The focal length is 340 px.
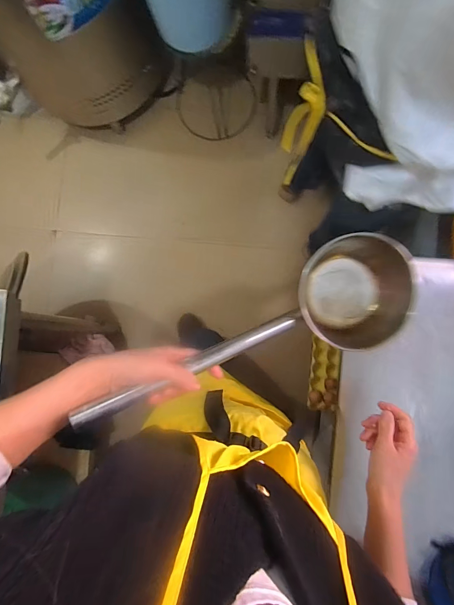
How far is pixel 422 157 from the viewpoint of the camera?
18.31 inches

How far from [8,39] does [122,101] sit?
41.2cm

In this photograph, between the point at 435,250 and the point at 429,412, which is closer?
the point at 429,412

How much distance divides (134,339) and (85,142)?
954mm

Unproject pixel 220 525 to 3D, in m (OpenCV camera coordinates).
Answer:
(-0.005, 0.168, 0.246)

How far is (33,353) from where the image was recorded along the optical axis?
1.28 meters

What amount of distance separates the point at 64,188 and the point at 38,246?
11.93 inches

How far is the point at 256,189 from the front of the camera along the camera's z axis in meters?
1.63

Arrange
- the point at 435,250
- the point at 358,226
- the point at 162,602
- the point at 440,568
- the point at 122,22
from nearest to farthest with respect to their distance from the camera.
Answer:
the point at 162,602, the point at 440,568, the point at 435,250, the point at 358,226, the point at 122,22

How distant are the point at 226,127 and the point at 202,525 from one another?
1.67m

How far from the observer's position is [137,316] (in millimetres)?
1577

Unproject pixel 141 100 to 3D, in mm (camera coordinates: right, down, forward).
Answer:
(-371, -873, 1559)

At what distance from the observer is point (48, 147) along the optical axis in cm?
166.1

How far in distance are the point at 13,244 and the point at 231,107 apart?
47.24 inches

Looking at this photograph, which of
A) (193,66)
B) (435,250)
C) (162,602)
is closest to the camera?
(162,602)

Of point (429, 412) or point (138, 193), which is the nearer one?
point (429, 412)

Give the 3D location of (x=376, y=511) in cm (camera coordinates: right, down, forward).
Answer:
(20.2, 28.3, 43.7)

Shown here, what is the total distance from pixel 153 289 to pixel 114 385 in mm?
1425

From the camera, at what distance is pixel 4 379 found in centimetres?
77.9

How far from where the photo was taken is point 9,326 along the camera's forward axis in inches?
31.48

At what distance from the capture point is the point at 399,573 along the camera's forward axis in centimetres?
40.4

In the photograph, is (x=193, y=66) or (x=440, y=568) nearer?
(x=440, y=568)

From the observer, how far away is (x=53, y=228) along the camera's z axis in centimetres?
169.5
